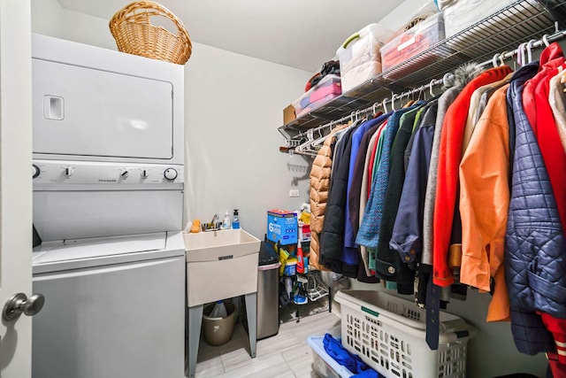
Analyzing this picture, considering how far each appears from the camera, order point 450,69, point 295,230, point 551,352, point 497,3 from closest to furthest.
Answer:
point 551,352 → point 497,3 → point 450,69 → point 295,230

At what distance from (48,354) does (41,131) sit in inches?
40.6

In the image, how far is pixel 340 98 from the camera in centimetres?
163

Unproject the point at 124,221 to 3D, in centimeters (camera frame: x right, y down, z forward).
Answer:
(-97, 20, 130)

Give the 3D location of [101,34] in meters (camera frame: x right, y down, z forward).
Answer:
(-1.50, -1.27, 1.75)

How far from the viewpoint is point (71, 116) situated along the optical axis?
3.65 feet

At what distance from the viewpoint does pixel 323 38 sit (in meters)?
2.04

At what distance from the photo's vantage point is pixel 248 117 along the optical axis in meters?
2.31

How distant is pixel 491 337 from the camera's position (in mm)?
1143

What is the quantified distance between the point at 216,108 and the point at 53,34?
119 cm

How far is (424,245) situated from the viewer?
718 millimetres

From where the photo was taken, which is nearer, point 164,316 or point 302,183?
point 164,316

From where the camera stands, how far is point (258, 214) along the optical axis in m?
2.35

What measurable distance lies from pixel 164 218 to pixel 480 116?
165 centimetres

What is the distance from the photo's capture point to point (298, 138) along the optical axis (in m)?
2.48

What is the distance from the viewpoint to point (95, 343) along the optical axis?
38.3 inches

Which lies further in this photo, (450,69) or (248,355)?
(248,355)

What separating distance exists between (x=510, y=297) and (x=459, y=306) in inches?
36.6

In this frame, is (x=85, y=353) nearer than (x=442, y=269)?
No

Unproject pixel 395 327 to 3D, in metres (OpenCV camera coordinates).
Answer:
(0.57, 0.70, 1.07)

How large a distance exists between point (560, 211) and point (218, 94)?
92.9 inches

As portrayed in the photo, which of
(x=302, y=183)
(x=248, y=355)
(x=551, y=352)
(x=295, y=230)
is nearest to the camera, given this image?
(x=551, y=352)

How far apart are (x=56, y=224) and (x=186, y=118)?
127cm
